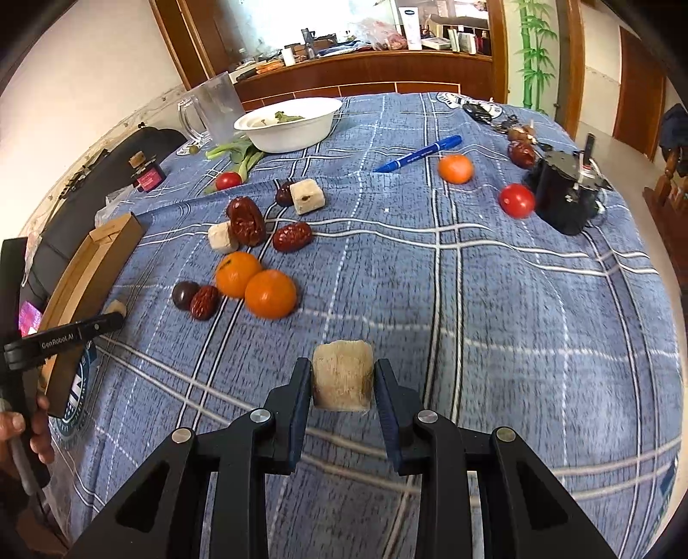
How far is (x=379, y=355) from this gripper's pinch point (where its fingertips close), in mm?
25

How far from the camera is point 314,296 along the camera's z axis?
17.6cm

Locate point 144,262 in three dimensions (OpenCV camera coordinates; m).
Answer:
(-0.244, -0.043, 0.261)

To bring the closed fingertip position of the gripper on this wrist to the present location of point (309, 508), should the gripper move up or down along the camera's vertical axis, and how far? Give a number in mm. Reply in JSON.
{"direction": "down", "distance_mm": 71}

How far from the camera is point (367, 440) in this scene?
11.8cm

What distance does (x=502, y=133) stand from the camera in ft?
0.870

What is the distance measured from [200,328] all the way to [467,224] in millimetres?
217

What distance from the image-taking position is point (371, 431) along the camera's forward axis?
120mm

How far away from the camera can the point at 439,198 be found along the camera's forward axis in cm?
19.0

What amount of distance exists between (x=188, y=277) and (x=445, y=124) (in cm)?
37.4

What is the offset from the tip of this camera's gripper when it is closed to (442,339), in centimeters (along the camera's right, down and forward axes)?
(5.6, -1.3, 0.9)

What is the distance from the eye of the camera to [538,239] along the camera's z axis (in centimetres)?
16.1

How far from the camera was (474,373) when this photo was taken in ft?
0.404

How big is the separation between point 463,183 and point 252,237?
0.649 ft

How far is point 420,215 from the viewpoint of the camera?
0.195 metres

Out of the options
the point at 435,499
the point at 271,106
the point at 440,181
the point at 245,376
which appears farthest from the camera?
the point at 271,106

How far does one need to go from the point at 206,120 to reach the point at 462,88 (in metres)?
0.712

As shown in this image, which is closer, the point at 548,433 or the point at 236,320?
the point at 548,433

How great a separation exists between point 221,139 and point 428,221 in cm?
41.0

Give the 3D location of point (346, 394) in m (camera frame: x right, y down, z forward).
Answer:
(0.003, 0.040, 0.101)

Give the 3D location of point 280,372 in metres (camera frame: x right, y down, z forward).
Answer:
(-0.036, 0.045, 0.150)

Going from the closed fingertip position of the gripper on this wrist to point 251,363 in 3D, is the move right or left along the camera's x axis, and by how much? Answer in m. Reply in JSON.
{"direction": "left", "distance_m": 0.057}

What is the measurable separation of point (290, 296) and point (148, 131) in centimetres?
148.8

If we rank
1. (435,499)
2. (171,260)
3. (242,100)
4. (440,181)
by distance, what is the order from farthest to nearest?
1. (242,100)
2. (171,260)
3. (440,181)
4. (435,499)

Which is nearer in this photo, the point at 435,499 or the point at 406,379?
the point at 435,499

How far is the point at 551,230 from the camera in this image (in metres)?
0.161

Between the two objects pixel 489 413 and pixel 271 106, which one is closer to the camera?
pixel 489 413
